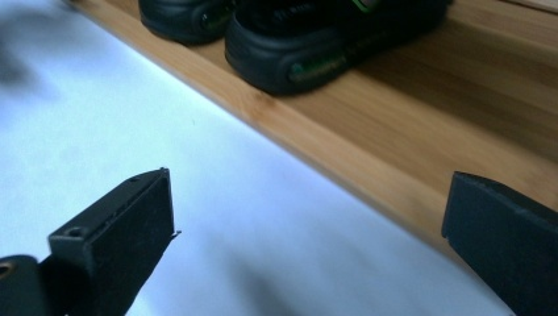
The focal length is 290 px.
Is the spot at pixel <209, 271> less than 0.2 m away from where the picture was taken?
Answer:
yes
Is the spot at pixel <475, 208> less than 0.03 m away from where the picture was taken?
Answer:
no
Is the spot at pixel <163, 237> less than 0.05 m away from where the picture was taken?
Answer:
no
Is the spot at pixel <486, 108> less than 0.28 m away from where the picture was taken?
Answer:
yes
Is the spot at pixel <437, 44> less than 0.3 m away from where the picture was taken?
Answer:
yes
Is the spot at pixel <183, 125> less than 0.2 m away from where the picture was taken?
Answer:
yes
